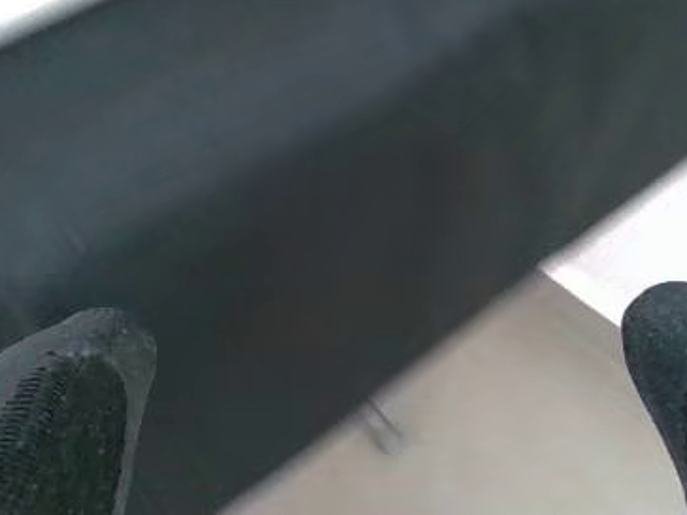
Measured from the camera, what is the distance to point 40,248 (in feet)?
0.59

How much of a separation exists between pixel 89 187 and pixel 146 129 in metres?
0.02

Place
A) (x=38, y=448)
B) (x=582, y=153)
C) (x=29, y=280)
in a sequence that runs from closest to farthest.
(x=38, y=448), (x=29, y=280), (x=582, y=153)

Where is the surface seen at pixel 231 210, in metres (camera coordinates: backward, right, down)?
(-0.197, -0.029, -0.012)

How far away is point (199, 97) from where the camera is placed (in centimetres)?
20.4

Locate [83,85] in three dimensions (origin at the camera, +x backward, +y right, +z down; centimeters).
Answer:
(-20.7, -7.1, -4.7)

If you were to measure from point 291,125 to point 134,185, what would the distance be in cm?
4.4

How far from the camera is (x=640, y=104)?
0.922ft

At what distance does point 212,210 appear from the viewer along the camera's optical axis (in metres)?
0.20

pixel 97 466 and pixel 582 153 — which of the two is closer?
pixel 97 466

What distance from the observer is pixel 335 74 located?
0.21 metres

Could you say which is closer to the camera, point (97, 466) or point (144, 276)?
point (97, 466)

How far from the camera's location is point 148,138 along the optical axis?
19.6 cm

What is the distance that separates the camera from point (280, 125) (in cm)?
20.2

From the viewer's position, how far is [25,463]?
0.07 m

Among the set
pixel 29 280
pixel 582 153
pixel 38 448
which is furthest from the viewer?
pixel 582 153

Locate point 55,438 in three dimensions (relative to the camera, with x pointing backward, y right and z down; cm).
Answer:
(-7.2, -2.7, 1.7)

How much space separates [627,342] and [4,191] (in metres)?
0.15

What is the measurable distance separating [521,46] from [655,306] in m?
0.15

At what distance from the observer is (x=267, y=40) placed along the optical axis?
0.22m

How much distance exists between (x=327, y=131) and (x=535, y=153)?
8.7 cm

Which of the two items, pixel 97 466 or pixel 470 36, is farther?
pixel 470 36

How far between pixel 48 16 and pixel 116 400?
175 millimetres
